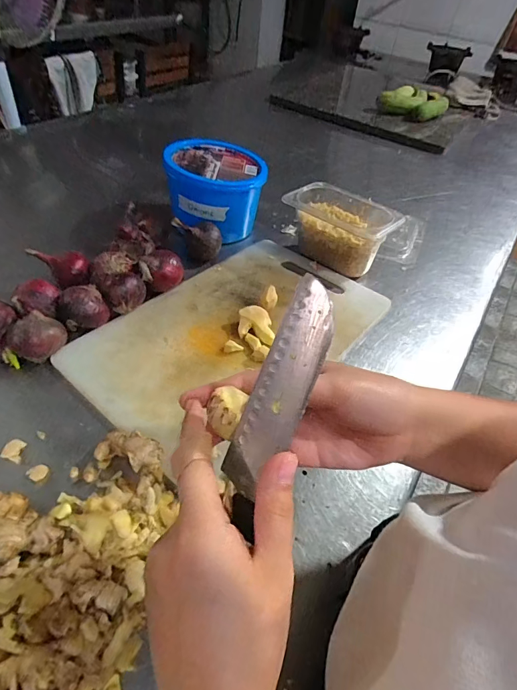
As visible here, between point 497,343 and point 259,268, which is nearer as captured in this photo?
point 259,268

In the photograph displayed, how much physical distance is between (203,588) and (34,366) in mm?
377

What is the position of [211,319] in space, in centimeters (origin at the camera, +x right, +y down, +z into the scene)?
(-6.4, -3.4, 52.4)

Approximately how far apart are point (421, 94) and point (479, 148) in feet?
0.962

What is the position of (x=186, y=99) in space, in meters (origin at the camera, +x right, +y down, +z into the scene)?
(-0.268, -0.912, 1.438)

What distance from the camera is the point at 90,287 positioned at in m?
0.481

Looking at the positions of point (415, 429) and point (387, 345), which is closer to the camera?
point (415, 429)

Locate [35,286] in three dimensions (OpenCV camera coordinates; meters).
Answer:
(-0.272, -0.071, 0.471)

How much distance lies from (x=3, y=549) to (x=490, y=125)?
1709mm

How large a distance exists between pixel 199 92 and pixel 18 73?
2.251 feet

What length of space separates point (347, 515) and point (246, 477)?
0.647 feet

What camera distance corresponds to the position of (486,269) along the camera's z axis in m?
0.692

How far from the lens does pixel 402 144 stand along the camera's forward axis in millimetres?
1141

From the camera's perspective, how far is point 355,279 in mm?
614

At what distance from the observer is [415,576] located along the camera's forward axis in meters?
0.193

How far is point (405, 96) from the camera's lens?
1245mm

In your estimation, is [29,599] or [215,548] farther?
[29,599]

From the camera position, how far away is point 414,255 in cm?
68.9

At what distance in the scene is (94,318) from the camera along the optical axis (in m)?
0.475

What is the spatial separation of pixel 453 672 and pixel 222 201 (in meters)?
0.593

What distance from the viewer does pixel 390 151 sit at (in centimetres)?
110.3

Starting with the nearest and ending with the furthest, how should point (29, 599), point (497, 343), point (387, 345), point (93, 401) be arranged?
point (29, 599) → point (93, 401) → point (387, 345) → point (497, 343)

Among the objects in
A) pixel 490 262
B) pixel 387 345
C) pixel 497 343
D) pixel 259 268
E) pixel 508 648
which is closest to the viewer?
pixel 508 648
